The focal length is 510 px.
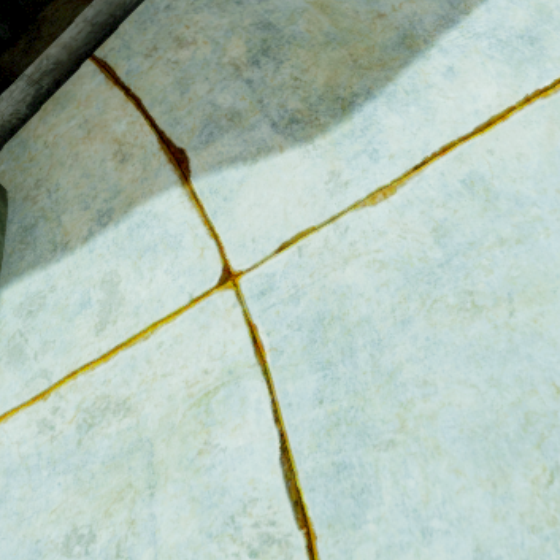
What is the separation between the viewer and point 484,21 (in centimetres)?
151

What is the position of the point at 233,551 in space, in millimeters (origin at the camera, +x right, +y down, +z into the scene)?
(-95, 622, 1296)

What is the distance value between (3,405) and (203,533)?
2.65ft

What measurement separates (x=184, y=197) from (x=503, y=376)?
114 cm

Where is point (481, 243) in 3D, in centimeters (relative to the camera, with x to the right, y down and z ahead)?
(53, -10, 128)

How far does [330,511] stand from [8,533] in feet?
3.01

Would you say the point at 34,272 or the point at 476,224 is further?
the point at 34,272

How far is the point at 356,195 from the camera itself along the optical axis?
1482 millimetres

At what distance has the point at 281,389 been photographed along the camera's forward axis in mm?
1379

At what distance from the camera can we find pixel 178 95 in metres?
1.95

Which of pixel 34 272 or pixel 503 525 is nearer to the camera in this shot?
pixel 503 525

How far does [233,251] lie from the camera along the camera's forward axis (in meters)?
1.59

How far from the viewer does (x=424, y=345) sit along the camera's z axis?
49.6 inches

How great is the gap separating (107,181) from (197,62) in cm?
58

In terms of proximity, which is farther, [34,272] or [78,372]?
[34,272]

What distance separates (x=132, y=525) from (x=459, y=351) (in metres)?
0.93

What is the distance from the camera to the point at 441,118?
1451 mm

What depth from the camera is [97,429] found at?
1570 millimetres

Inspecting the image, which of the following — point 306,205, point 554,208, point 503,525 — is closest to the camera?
point 503,525

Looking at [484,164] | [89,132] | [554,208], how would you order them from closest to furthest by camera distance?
[554,208]
[484,164]
[89,132]

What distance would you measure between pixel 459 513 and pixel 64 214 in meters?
1.62

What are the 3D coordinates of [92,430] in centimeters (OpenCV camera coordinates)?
(-51, 41, 157)

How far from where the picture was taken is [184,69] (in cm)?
200
